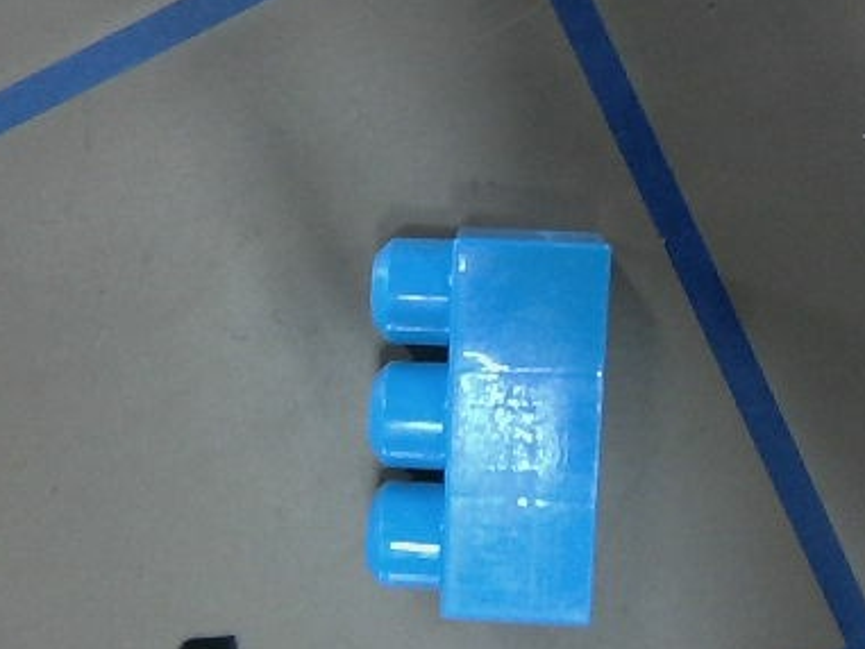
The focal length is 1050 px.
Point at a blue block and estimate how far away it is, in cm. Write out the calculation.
Location: (505, 418)
Edges: (475, 618), (493, 233)
Span in pixels = sqrt((493 - 475)**2 + (618 - 233)**2) = 385 px
Actual span ~ 9.5 cm
Distance from the camera = focal length * actual span / span in pixels = 1050 * 9.5 / 385 = 25.9 cm
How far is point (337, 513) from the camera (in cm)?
28.9
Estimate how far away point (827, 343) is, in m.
0.28
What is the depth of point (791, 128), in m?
0.27
